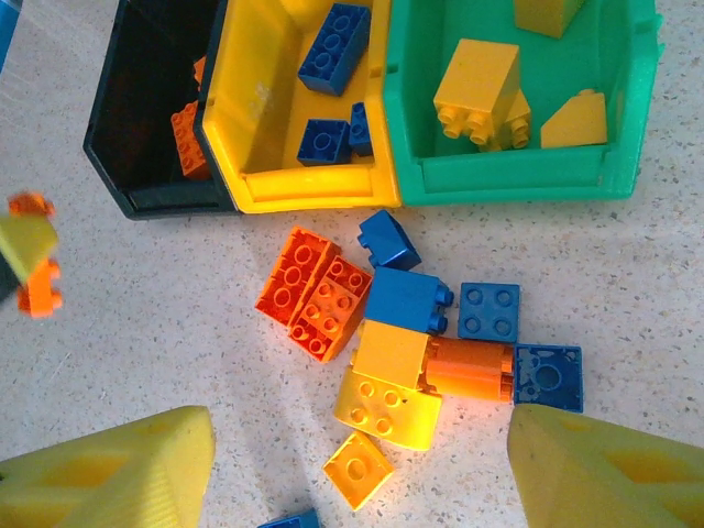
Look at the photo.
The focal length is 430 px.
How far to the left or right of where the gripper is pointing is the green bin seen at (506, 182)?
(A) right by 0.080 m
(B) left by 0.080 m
(A)
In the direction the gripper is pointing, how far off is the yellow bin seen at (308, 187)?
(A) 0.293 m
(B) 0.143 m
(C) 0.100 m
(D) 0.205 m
(D)
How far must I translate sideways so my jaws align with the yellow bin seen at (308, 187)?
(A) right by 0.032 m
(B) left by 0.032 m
(B)
